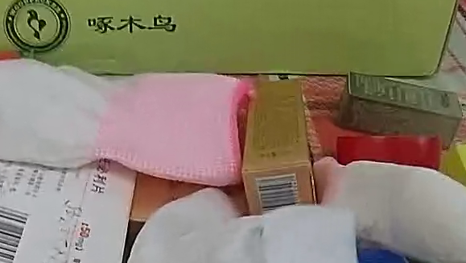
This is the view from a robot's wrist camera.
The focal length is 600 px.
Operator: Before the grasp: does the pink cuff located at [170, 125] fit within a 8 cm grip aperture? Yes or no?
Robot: Yes
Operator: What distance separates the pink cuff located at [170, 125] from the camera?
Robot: ~8.9 in
